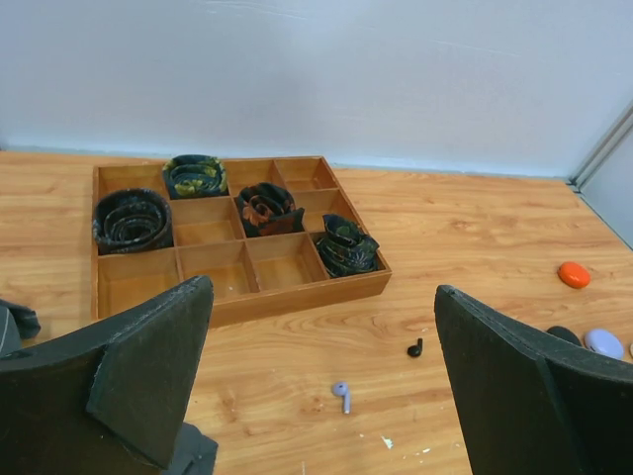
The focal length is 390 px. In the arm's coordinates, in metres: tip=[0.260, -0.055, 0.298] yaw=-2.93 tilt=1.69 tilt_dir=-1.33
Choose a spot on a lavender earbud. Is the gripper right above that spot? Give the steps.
Lavender earbud: at (339, 390)
Going straight down, the gripper lands: below the picture
Error right in the picture ≈ 0.075 m
Error up in the picture ≈ 0.098 m
Picture right, in the arm's axes = (cos(yaw), sin(yaw)) = (cos(-2.93), sin(-2.93)) = (-0.978, -0.210)
Picture up, in the arm's axes = (-sin(yaw), cos(yaw)) = (0.210, -0.978)
Move = error right × picture right + error up × picture up = 0.075 × (-0.978, -0.210) + 0.098 × (0.210, -0.978) = (-0.053, -0.112) m
New position = tip + move = (0.260, -0.055) + (-0.053, -0.112) = (0.207, -0.167) m
Length of the move = √((-0.053)² + (-0.112)²) = 0.124 m
Lined up (within 0.02 m)? 0.124 ≥ 0.02, so no
